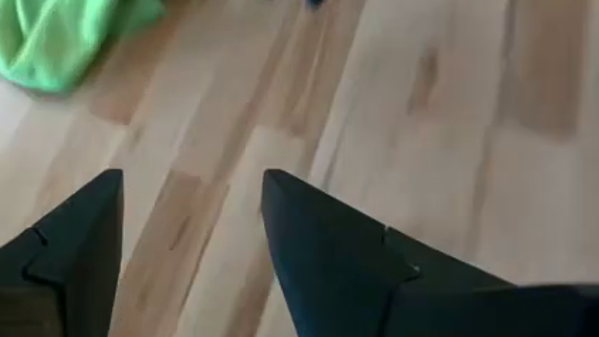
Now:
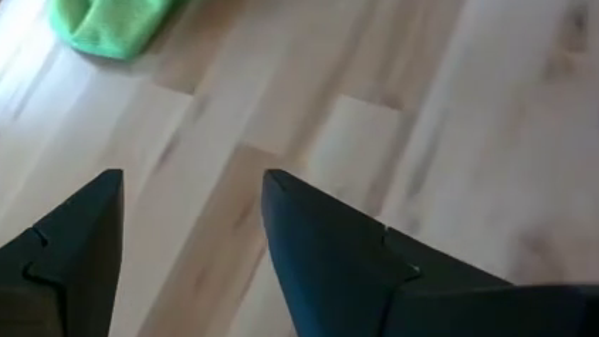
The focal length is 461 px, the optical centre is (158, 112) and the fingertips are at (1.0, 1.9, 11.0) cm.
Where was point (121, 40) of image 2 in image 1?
[57, 74]
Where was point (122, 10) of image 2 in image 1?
[57, 46]
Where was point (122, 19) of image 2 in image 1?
[58, 54]
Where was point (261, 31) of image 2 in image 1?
[186, 68]
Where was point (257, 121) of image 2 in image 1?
[187, 149]
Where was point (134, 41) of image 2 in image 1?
[69, 75]
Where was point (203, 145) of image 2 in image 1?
[139, 173]
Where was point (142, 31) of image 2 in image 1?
[77, 66]
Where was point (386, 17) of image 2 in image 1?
[290, 58]
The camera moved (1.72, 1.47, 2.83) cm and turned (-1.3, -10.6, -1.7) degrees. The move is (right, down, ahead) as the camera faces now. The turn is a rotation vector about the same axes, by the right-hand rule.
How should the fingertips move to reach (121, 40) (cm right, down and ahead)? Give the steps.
Same point in image 1: (57, 74)
Lens distortion: small
Corrected for the turn = (57, 74) rotated by (1.3, 10.6, 1.7) degrees = (145, 63)
Parallax in x = 145 - 121 = 24 px
Pixels from centre = 145 - 158 = -13 px
Depth = (focal length · move right - pixels from centre · move ahead) / parallax = (461 · 1.72 - (-13) · 2.83) / 24 = (792.92 - (-36.79)) / 24 = 829.71 / 24 = 34.6 cm
Right of the camera = (x - centre x) · depth / focal length = (121 - 158) · 34.6 / 461 = -2.8 cm
Down from the camera = (y - centre y) · depth / focal length = (40 - 112) · 34.6 / 461 = -5.4 cm
Offset = (right, down, depth) - fingertips = (-2.8, -5.4, 34.6) - (1.0, 1.9, 11.0) = (-3.8, -7.3, 23.6) cm
Is that point where the fingertips would close? no
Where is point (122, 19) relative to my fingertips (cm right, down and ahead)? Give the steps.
Same point in image 1: (58, 54)
Lens distortion: small
Corrected for the turn = (58, 54) rotated by (1.3, 10.6, 1.7) degrees = (146, 43)
Parallax in x = 146 - 122 = 24 px
Pixels from centre = 146 - 158 = -12 px
Depth = (focal length · move right - pixels from centre · move ahead) / parallax = (461 · 1.72 - (-12) · 2.83) / 24 = (792.92 - (-33.96)) / 24 = 826.88 / 24 = 34.5 cm
Right of the camera = (x - centre x) · depth / focal length = (122 - 158) · 34.5 / 461 = -2.7 cm
Down from the camera = (y - centre y) · depth / focal length = (19 - 112) · 34.5 / 461 = -7.0 cm
Offset = (right, down, depth) - fingertips = (-2.7, -7.0, 34.5) - (1.0, 1.9, 11.0) = (-3.7, -8.9, 23.5) cm
Is that point where the fingertips would close? no
